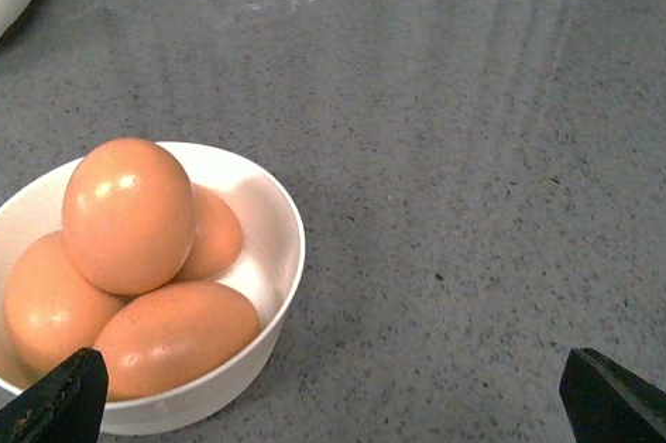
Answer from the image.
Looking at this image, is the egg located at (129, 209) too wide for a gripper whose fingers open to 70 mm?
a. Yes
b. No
b
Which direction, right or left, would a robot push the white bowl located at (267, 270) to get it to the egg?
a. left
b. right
a
